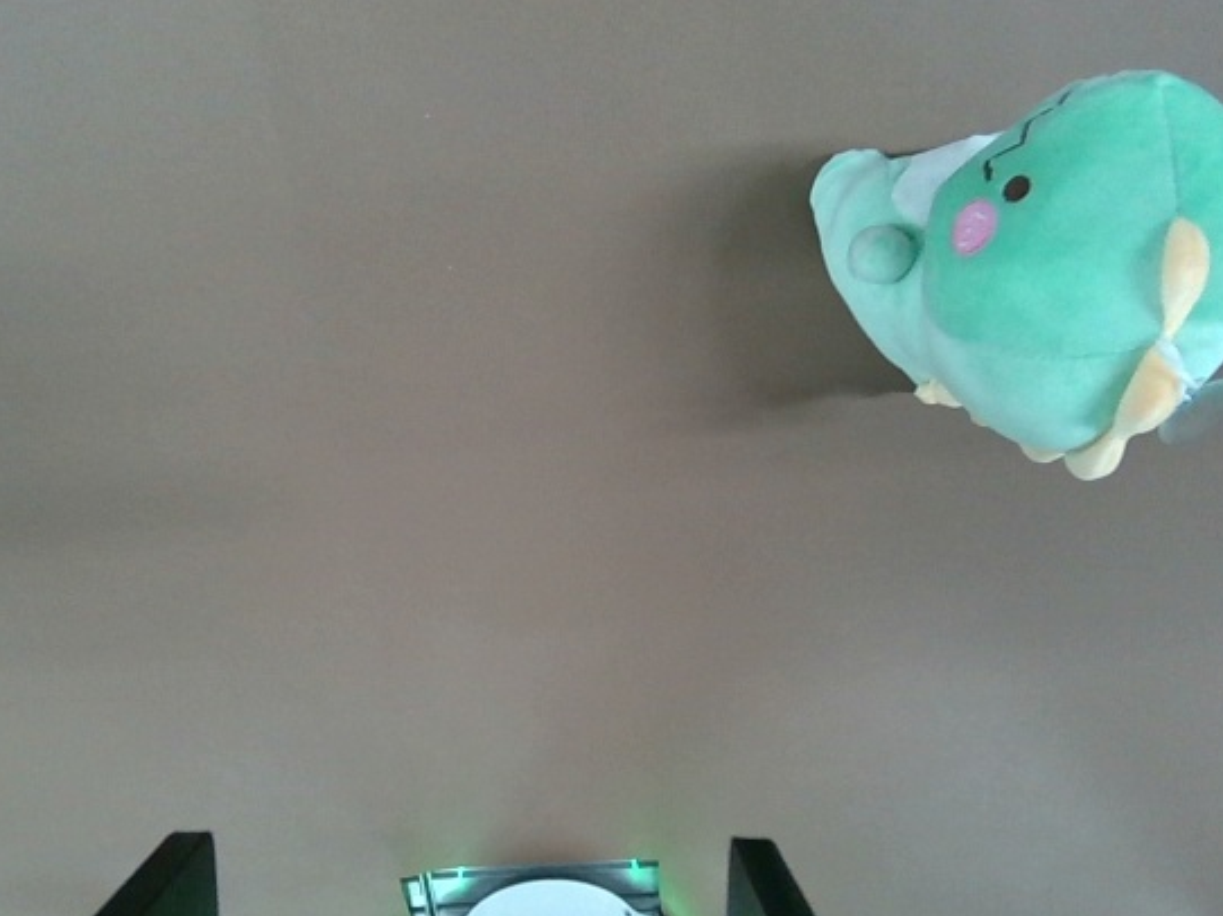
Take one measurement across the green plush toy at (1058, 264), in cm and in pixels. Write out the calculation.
Real span ~ 12.1 cm
Edge pixels: (1017, 127), (1118, 464)
Span in the image = sqrt((1118 - 1017)**2 + (464 - 127)**2) = 352 px
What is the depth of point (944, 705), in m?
0.593
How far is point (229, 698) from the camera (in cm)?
58.0
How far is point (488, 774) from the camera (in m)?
0.620
